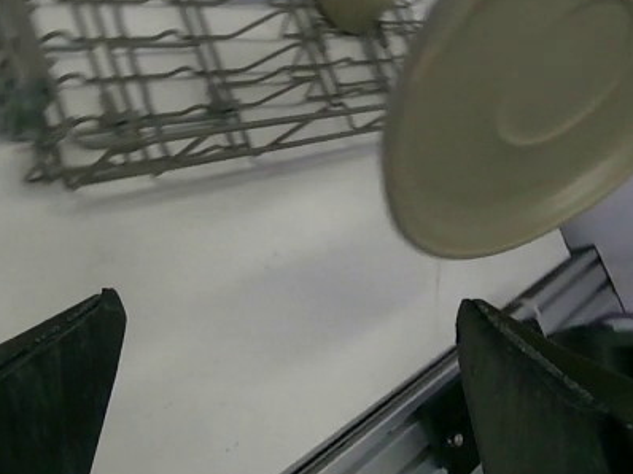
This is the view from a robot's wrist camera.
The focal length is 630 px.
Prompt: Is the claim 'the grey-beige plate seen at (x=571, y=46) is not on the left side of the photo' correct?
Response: yes

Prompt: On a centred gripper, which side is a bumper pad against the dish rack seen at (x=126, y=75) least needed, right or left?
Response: right

